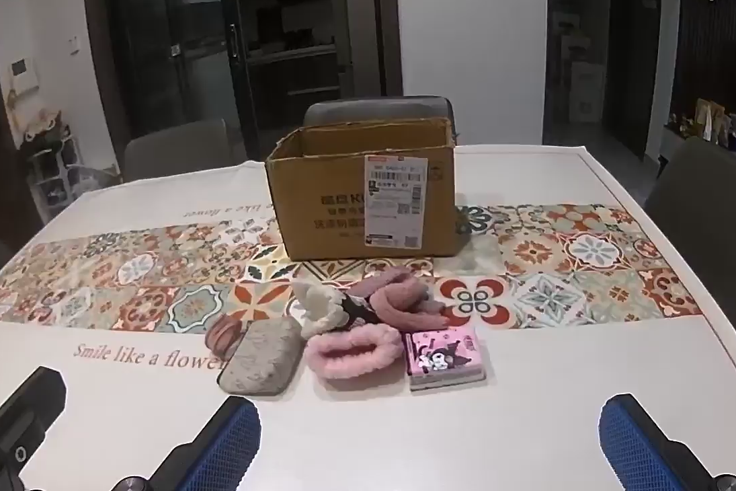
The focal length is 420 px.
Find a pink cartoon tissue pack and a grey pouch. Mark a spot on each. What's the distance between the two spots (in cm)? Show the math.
Pink cartoon tissue pack: at (446, 359), depth ≈ 37.1 cm
Grey pouch: at (261, 355), depth ≈ 39.4 cm
Offset in the image plane ≈ 18.7 cm
Depth offset = 39.4 - 37.1 = 2.3 cm
Total distance = √(offset in the image plane² + depth offset²) = √(18.7² + 2.3²) = 18.8 cm
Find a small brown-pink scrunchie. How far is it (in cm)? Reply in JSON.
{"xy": [224, 335], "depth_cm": 41.6}
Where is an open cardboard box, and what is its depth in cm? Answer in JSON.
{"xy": [366, 197], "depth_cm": 49.3}
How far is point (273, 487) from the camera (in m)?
0.294
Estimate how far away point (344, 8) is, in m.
1.561
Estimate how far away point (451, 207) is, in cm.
50.2
